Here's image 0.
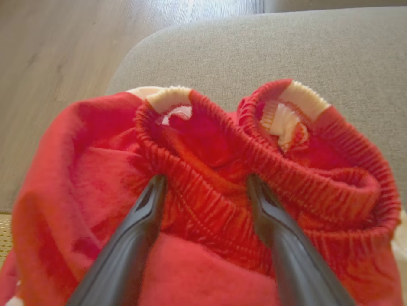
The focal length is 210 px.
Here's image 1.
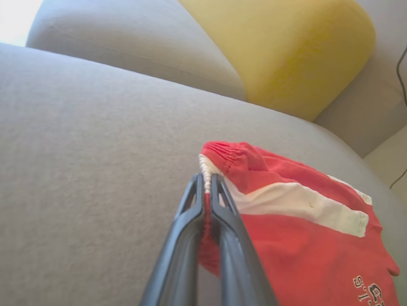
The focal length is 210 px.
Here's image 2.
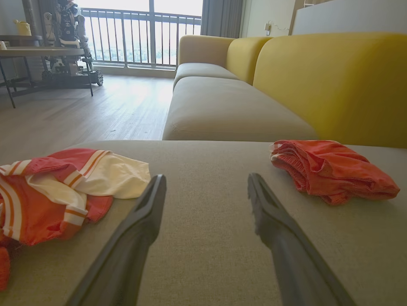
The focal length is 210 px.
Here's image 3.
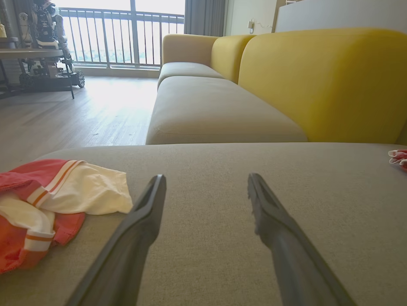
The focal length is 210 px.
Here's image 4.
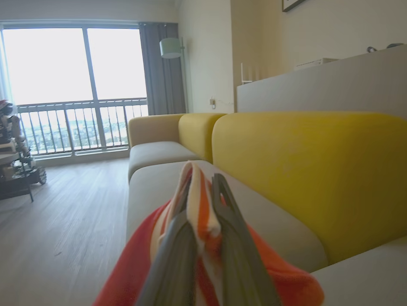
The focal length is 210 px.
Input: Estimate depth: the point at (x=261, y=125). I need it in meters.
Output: 1.004
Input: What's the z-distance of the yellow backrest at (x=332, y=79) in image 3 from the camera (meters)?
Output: 0.715
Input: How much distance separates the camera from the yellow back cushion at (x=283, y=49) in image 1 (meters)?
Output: 0.650
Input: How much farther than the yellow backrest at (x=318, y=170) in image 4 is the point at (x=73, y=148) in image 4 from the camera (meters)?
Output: 2.895
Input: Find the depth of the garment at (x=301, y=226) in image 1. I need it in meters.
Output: 0.167
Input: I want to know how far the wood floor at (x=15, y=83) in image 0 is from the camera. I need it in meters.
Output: 0.838
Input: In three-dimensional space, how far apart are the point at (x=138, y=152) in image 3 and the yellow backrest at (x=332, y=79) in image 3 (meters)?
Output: 0.679
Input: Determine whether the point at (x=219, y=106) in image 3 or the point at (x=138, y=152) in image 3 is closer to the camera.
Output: point at (x=138, y=152) in image 3
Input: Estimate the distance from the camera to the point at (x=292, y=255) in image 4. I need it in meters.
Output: 0.574
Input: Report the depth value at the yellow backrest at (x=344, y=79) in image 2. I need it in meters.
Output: 0.729
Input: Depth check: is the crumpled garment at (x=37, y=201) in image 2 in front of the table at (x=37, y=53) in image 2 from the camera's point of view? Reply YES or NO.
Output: YES
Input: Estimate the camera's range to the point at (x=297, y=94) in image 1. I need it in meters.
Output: 0.723
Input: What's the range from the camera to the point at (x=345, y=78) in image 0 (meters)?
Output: 0.157
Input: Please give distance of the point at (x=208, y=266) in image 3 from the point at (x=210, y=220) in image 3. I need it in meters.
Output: 0.064
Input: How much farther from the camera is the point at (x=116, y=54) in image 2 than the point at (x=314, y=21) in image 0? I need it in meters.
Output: 3.618
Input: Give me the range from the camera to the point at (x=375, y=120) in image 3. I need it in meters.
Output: 0.713
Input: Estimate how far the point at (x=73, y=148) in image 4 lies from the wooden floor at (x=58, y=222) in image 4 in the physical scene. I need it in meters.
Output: 2.406
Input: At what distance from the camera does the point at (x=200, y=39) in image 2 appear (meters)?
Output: 2.767
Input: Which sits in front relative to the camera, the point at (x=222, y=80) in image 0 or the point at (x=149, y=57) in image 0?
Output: point at (x=222, y=80) in image 0
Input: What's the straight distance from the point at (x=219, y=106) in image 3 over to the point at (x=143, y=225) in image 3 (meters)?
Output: 0.833
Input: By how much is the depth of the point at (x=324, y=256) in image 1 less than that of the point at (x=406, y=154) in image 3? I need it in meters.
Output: 0.234
